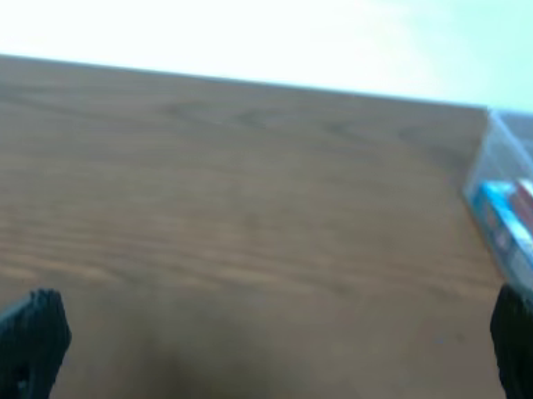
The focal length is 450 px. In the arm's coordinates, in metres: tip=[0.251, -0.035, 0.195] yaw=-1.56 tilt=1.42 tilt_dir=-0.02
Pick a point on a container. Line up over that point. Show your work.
Container: at (510, 162)
Spot straight below the gripper: below the image
Error right in the image ≈ 0.242 m
Error up in the image ≈ 0.269 m
Image right, in the arm's axes = (cos(yaw), sin(yaw)) = (cos(-1.56), sin(-1.56)) = (0.011, -1.000)
Image up, in the arm's axes = (-sin(yaw), cos(yaw)) = (1.000, 0.011)
Move = error right * image right + error up * image up = 0.242 * (0.011, -1.000) + 0.269 * (1.000, 0.011) = (0.272, -0.239) m
Goal = tip + move = (0.251, -0.035) + (0.272, -0.239) = (0.523, -0.274) m
Distance to move = sqrt(0.272^2 + (-0.239)^2) = 0.362 m
Lined up before the move (within 0.02 m)? 0.362 >= 0.02, so no
